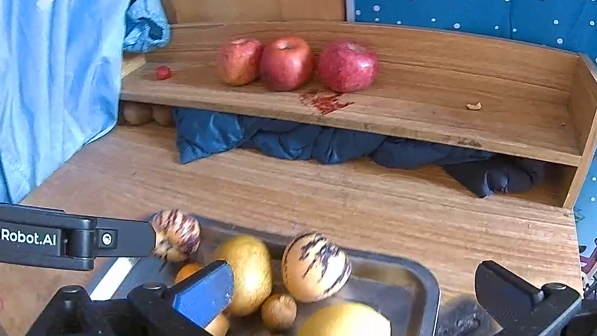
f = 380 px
Input: Scanning the photo bottom row first and moving up, which gets encountered later, the pink-red apple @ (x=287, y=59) or the striped fruit @ (x=315, y=268)?
Output: the pink-red apple
Input: Of the statements the pink-red apple is nearer or the yellow fruit @ (x=345, y=333) is nearer, regarding closeness to the lens, which one holds?
Output: the yellow fruit is nearer
Input: Switching sharp focus from the yellow fruit @ (x=345, y=333) to the pink-red apple, should the focus distance move farther or nearer?
Output: farther
Input: Would the horizontal pixel coordinate of the centre be smaller than that of the metal tray @ (x=395, y=286)?
Output: yes
